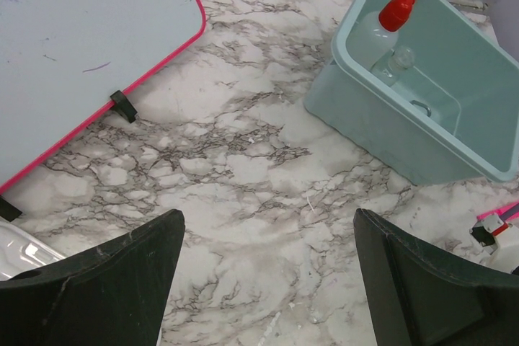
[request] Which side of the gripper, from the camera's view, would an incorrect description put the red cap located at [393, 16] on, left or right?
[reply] left
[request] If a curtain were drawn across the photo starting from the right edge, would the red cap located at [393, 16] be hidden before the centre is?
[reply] yes
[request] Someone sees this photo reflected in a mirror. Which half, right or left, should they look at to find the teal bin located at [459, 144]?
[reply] left
